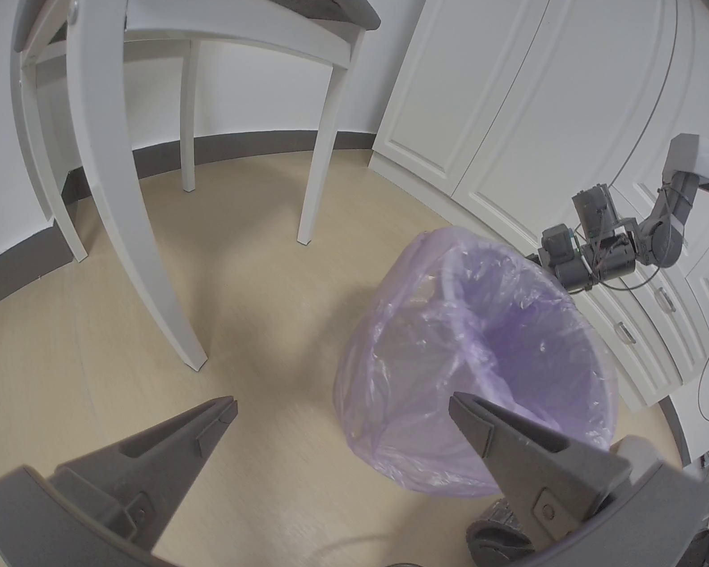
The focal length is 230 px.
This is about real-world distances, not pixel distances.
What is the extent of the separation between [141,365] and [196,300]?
0.447 ft

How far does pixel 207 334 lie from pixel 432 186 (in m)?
0.864

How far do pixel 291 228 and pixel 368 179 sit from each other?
498 mm

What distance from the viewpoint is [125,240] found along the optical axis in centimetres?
10.9

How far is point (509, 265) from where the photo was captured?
0.237 meters

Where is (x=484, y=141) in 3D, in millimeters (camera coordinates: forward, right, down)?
(630, 429, -459)

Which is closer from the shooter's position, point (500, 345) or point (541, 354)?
point (541, 354)

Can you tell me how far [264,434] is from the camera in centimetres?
25.0

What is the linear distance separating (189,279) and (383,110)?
4.080 feet

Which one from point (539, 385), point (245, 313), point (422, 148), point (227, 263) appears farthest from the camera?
point (422, 148)

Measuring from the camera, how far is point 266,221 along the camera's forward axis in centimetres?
52.2

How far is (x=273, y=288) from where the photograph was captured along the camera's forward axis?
40.4cm

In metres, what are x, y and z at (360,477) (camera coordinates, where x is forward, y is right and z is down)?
(0.248, 0.011, 0.253)

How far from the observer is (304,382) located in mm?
314

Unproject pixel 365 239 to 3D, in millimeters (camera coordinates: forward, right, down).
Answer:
(596, 29, -114)

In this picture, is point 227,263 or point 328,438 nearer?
point 328,438

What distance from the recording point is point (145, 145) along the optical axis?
1.446 ft

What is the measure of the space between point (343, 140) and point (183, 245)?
93.4cm

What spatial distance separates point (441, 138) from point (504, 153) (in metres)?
0.224

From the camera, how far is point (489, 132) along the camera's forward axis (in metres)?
0.605

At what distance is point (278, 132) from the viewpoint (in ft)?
2.494

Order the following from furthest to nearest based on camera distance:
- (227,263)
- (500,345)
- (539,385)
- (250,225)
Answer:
(250,225) > (227,263) > (500,345) > (539,385)

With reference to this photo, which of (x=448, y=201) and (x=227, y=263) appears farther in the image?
(x=448, y=201)
